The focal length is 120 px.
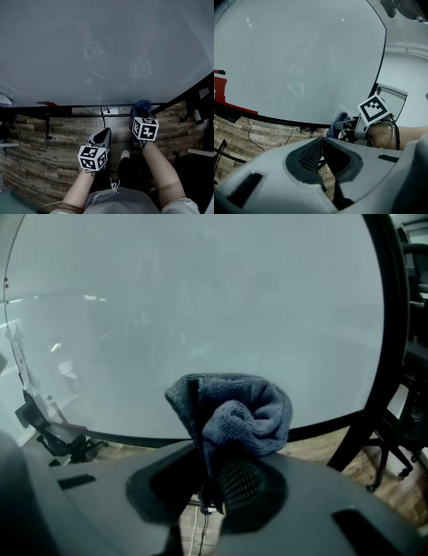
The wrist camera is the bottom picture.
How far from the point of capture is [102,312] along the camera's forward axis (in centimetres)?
29.7

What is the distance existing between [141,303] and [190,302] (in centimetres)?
15.0

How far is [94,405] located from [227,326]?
57.7 cm

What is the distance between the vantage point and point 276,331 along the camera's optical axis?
0.275m

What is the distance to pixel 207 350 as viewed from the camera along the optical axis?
0.301 meters

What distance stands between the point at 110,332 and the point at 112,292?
0.477 ft

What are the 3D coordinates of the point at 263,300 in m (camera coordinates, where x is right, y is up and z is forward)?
(0.125, 0.211, 0.261)

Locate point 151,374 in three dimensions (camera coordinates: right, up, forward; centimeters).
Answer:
(-17.9, 3.0, 32.8)

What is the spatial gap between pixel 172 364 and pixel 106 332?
27.5cm

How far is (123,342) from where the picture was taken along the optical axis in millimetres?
314

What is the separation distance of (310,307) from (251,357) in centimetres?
22.2

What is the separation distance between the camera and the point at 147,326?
0.980ft

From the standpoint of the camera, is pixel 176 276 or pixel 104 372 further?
pixel 104 372

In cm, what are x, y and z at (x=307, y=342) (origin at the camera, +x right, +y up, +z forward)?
(24.8, 11.1, 27.4)

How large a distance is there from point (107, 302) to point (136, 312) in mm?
150

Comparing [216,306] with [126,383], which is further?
[126,383]

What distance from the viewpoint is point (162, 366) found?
320 mm

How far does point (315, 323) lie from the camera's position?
26.0 cm

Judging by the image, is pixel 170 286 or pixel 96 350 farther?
pixel 96 350

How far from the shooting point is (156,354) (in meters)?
0.313

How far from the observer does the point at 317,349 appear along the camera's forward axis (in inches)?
10.79
